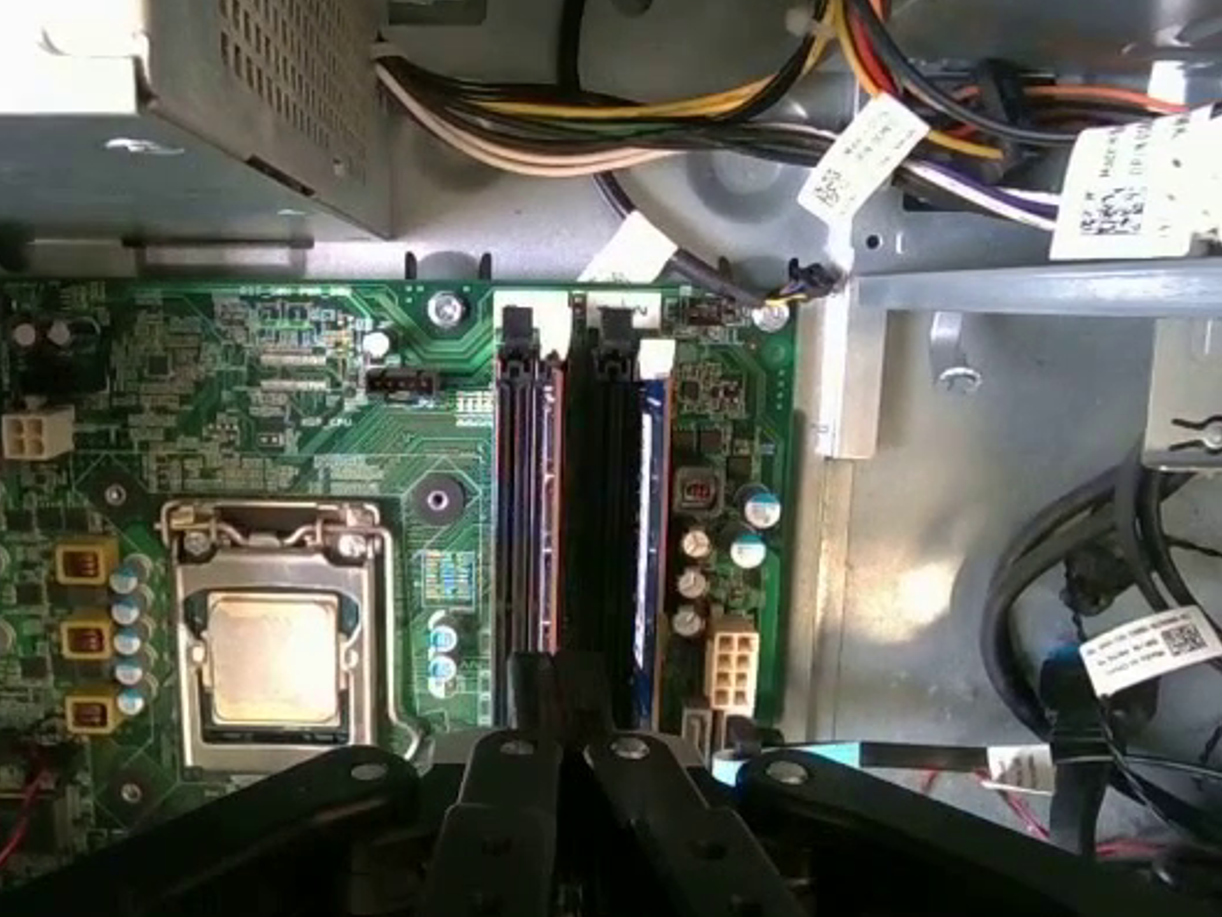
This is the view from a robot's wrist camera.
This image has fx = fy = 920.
Q: Moving the green circuit board at 219,392 toward the motherboard at 105,550: up or down, as seen in the picture?
A: down
Q: is the square silver processor chip narrow enough for a gripper opening of 0.01m? Return a boolean.
A: false
Q: Should the square silver processor chip go down or up in the frame in order to reach the green circuit board at 219,392?
A: up
